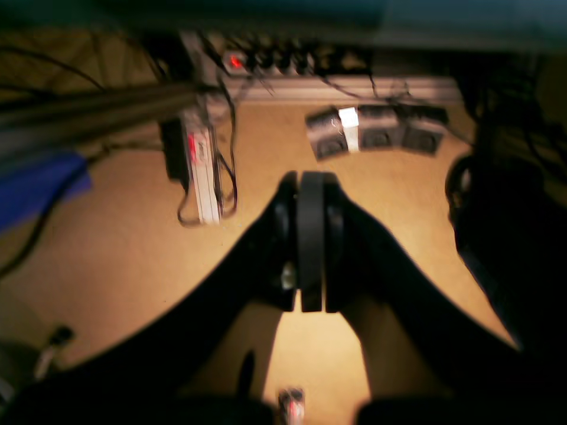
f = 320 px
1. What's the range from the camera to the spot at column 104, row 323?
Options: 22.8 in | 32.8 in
22.8 in
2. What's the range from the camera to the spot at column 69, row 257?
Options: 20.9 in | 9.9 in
20.9 in
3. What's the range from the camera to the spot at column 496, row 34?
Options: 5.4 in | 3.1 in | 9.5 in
5.4 in
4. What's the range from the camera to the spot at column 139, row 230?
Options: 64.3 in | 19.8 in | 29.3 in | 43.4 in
19.8 in
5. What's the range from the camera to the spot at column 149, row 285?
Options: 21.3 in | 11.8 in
21.3 in
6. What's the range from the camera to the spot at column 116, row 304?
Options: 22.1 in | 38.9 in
22.1 in
